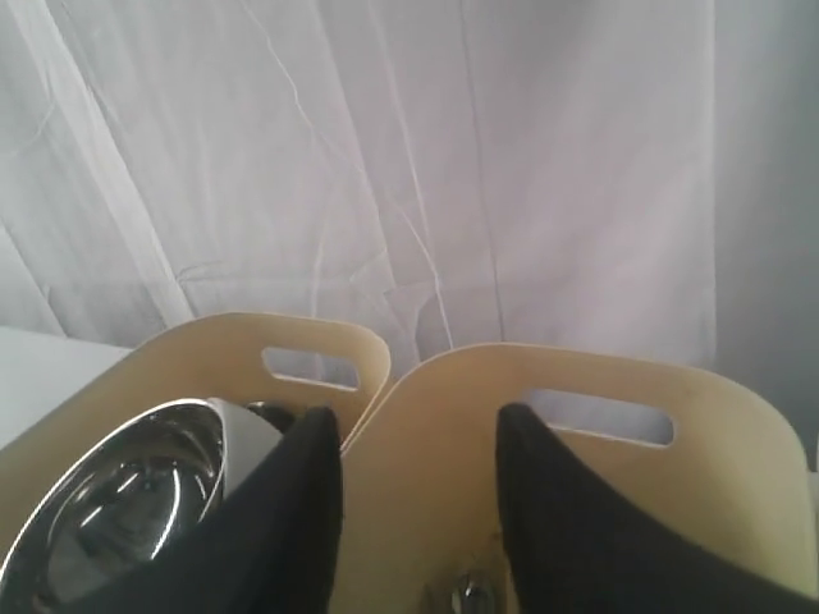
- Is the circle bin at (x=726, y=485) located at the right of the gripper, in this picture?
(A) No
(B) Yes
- (B) Yes
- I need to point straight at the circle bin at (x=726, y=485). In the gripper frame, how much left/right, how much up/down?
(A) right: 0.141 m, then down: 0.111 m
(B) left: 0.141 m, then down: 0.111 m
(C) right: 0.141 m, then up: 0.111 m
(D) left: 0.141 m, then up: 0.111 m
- (A) right: 0.141 m, then down: 0.111 m
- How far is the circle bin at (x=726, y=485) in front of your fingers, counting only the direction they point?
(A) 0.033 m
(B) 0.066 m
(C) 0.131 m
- (C) 0.131 m
